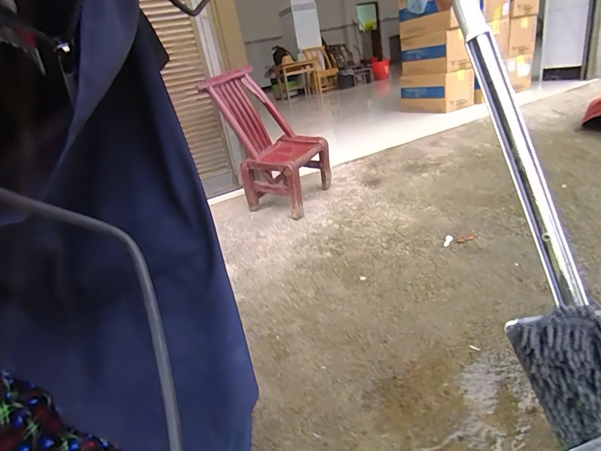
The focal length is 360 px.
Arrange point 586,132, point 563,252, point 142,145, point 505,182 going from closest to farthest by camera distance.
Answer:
point 142,145
point 563,252
point 505,182
point 586,132

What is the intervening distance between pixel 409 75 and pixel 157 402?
2.716 meters

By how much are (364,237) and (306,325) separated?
0.409m

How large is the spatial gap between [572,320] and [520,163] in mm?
204

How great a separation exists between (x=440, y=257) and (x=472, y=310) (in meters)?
0.205

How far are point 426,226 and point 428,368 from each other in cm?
57.6

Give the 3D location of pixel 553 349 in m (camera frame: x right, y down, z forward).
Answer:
(0.284, 0.139, 0.406)

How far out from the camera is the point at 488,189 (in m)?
1.429

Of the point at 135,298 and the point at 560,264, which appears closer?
the point at 135,298

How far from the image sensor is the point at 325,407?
737 millimetres

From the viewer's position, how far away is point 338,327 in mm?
907

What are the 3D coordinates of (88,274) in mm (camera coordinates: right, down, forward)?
(-228, 52, 389)

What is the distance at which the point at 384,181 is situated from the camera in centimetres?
156.0

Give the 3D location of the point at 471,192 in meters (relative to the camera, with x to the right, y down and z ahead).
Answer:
(0.679, -0.132, 1.437)

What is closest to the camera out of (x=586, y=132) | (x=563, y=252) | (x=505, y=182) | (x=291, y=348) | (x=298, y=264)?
(x=563, y=252)

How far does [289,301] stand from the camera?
0.999 metres

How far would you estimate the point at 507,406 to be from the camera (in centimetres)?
70.9

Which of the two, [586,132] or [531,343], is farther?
[586,132]

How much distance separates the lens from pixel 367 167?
1.671m

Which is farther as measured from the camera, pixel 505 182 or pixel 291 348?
pixel 505 182

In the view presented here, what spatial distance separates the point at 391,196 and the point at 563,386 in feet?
3.514

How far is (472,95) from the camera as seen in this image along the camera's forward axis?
96.20 inches

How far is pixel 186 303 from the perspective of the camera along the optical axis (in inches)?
16.84
